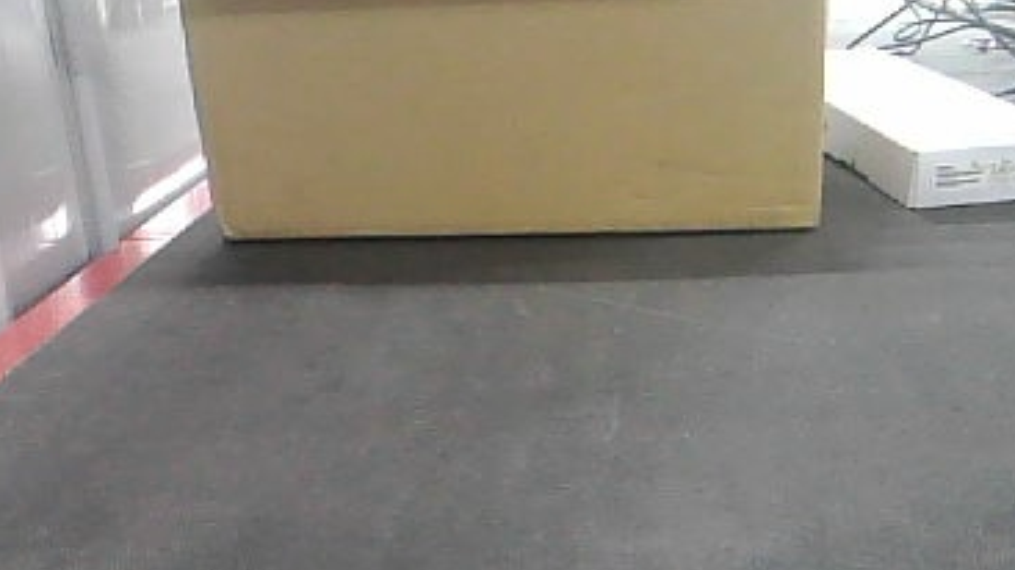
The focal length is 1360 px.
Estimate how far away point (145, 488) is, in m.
0.629
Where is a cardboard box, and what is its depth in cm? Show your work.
Pixel: (532, 53)
Edge pixels: (192, 62), (823, 47)
Size in the image = √((823 - 192)² + (62 - 47)²) = 631 px
Real size ≈ 45.5 cm
Depth = focal length · real size / size in the image = 1360 · 45.5 / 631 = 98.1 cm
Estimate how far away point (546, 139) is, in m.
1.005
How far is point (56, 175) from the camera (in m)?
1.085
